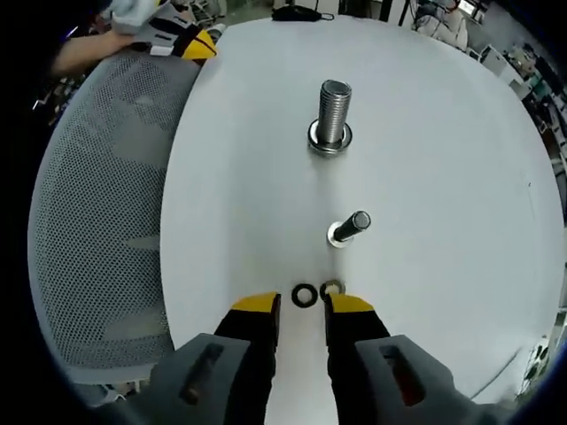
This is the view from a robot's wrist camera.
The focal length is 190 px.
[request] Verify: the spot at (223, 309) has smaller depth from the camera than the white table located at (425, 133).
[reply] yes
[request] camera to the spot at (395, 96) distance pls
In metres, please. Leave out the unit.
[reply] 0.170
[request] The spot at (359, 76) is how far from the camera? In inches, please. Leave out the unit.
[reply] 7.1
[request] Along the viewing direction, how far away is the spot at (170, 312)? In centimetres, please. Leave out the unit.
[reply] 12.9
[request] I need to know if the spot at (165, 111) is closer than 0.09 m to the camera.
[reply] no
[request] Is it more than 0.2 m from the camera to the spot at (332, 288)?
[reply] no
